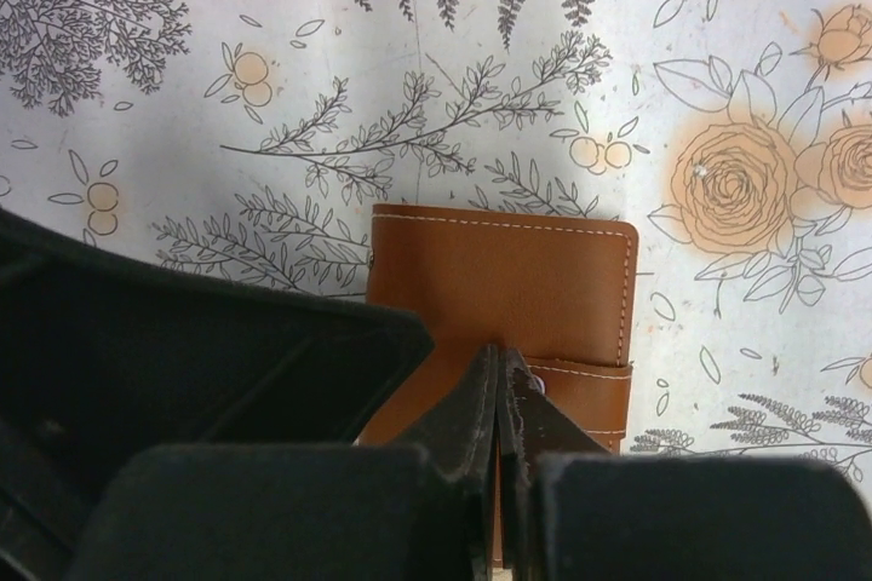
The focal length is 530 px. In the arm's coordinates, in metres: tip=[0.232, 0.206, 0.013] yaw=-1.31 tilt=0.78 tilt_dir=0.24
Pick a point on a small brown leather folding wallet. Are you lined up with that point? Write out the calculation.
Small brown leather folding wallet: pixel (516, 281)
Going straight down, the gripper lands at: (498, 348)
Offset right in the picture ≈ 0.005 m
Offset up in the picture ≈ 0.022 m
Picture right, in the arm's axes = (cos(yaw), sin(yaw)) = (cos(-1.31), sin(-1.31)) = (0.258, -0.966)
Picture up, in the arm's axes = (-sin(yaw), cos(yaw)) = (0.966, 0.258)
Move = offset right × picture right + offset up × picture up = 0.005 × (0.258, -0.966) + 0.022 × (0.966, 0.258) = (0.023, 0.001) m
New position = tip + move = (0.232, 0.206) + (0.023, 0.001) = (0.255, 0.207) m
Distance to move = √(0.023² + 0.001²) = 0.023 m
Lined up (within 0.02 m)? 0.023 ≥ 0.02, so no
